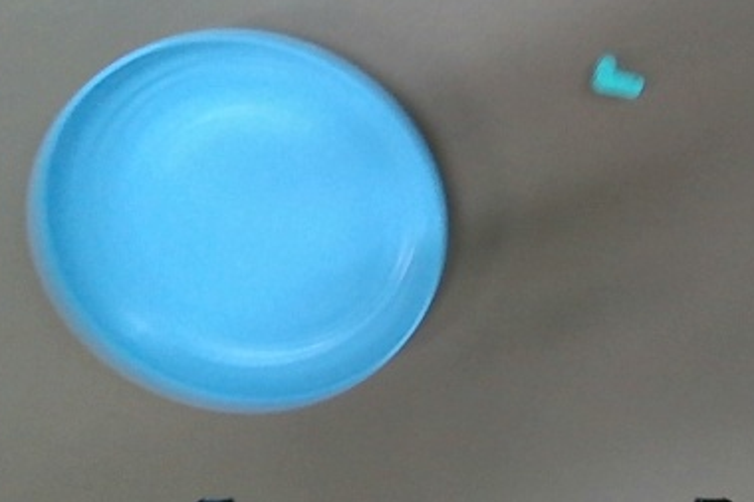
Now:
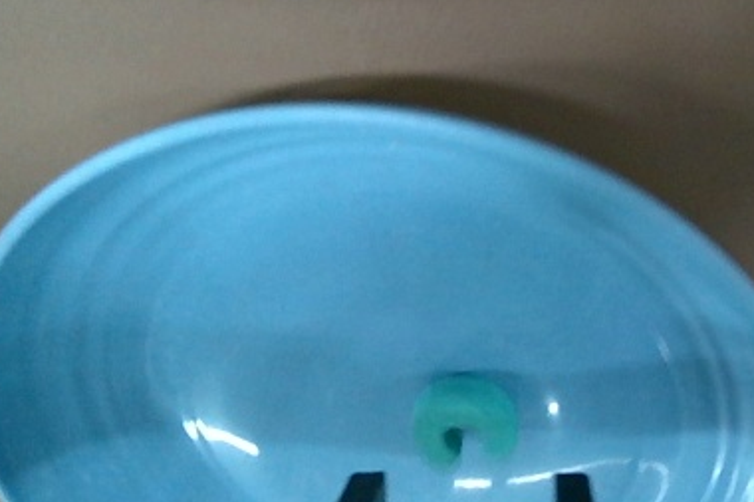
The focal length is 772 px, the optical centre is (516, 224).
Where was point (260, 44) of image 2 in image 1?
[140, 44]
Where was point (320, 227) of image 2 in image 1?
[183, 113]
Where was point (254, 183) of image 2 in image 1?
[151, 99]
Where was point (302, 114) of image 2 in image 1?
[158, 47]
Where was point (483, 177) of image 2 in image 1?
[238, 63]
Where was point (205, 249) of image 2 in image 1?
[137, 141]
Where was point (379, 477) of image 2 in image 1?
on the gripper
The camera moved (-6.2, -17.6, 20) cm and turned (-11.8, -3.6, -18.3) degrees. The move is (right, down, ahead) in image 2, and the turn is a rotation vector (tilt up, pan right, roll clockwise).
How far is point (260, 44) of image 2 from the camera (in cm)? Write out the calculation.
In image 1: (140, 44)
Lens distortion: small
Without the rotation = (140, 44) rotated by (11.8, 3.6, 18.3) degrees = (273, -237)
Parallax in y = -237 − 44 = -281 px
Pixels from centre = -237 − 224 = -461 px
Depth = (focal length × move down − pixels from centre × move ahead) / parallax = (772 × (-17.6) − (-461) × 20) / (-281) = (-13587.2 − (-9220)) / (-281) = -4367.2 / (-281) = 15.5 cm
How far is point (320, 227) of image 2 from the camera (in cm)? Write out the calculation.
In image 1: (183, 113)
Lens distortion: small
Without the rotation = (183, 113) rotated by (11.8, 3.6, 18.3) degrees = (298, -148)
Parallax in y = -148 − 227 = -375 px
Pixels from centre = -148 − 224 = -372 px
Depth = (focal length × move down − pixels from centre × move ahead) / parallax = (772 × (-17.6) − (-372) × 20) / (-375) = (-13587.2 − (-7440)) / (-375) = -6147.2 / (-375) = 16.4 cm
